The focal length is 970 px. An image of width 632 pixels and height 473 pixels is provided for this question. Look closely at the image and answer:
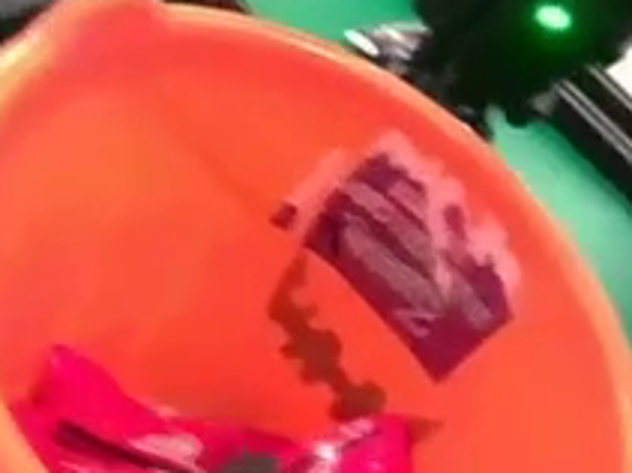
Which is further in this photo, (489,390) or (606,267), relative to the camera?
(606,267)

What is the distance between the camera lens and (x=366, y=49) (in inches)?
20.27

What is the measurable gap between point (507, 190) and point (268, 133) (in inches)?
2.57

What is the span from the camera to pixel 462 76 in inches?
14.98

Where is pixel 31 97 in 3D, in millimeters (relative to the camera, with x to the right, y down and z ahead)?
(-56, -27, 200)

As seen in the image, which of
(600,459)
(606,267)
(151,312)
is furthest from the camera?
(606,267)

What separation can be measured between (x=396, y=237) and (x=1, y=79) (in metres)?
0.119

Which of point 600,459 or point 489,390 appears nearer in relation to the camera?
point 600,459

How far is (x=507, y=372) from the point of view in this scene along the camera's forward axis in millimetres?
256

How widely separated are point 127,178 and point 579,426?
0.129 metres

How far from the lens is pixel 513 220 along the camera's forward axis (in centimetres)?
25.8

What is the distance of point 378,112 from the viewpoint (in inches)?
10.27

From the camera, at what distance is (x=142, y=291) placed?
28.6cm

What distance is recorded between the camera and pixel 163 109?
24.3 cm

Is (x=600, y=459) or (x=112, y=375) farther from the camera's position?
(x=112, y=375)

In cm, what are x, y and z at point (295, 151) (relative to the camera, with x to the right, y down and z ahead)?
(-0.5, -2.2, 26.7)

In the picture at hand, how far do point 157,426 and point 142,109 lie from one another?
0.102 meters

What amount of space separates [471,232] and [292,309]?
2.48 inches

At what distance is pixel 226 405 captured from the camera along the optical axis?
30.8cm

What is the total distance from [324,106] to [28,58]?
0.084m

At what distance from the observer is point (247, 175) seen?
270 mm

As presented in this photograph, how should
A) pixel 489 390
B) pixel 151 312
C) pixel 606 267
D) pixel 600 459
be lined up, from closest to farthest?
pixel 600 459, pixel 489 390, pixel 151 312, pixel 606 267

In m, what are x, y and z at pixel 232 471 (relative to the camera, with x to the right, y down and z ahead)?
(-0.008, 0.024, 0.098)
